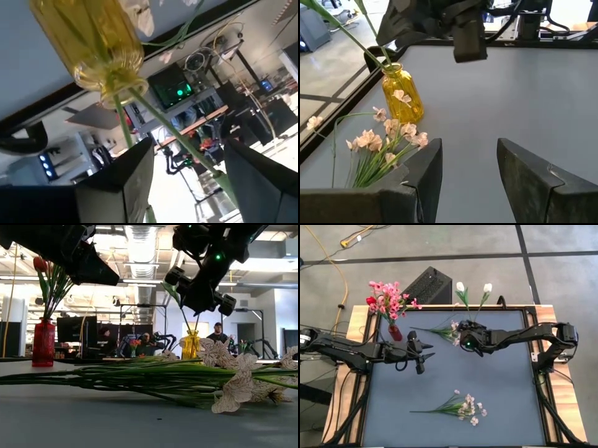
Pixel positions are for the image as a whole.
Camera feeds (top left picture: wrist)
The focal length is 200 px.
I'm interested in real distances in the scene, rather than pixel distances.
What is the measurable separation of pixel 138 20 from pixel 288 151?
193.20 inches

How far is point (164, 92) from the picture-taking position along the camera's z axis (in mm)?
2584

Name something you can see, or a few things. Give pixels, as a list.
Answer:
- tulip stem (179, 137)

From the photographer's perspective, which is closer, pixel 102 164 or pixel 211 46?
pixel 211 46

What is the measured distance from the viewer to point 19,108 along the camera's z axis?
1.001 ft

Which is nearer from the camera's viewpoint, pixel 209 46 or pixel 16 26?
pixel 16 26

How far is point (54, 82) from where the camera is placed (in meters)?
0.288

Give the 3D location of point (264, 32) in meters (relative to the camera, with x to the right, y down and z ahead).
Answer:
(1.874, -1.293, 3.070)

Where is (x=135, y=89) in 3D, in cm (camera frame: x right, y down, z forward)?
(-0.9, -1.5, 14.2)

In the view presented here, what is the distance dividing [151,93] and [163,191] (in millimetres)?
1991

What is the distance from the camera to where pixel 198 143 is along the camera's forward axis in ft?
9.667

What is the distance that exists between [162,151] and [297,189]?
3044mm

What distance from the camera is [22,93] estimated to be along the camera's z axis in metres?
0.277

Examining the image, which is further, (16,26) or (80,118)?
(80,118)

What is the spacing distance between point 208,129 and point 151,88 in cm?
106.2

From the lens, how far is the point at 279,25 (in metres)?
3.093

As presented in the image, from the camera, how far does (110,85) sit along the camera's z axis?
135mm

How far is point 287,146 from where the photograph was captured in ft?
12.951
